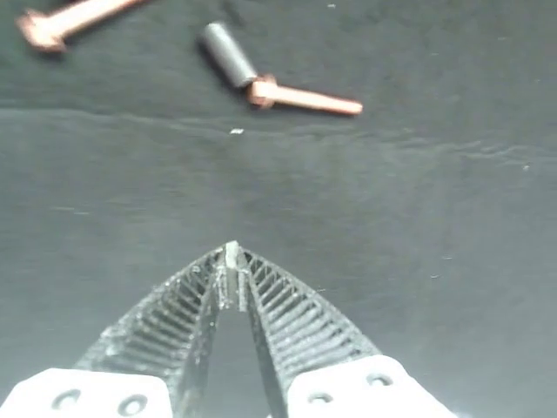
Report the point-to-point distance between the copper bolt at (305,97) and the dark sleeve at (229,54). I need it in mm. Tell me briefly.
Around 53 mm, point to point.
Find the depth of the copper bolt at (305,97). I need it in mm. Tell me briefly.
About 250 mm.
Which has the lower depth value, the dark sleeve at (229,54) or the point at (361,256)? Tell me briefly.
Pretty sure it's the dark sleeve at (229,54).
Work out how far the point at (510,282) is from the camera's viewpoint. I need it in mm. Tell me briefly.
Approximately 316 mm.
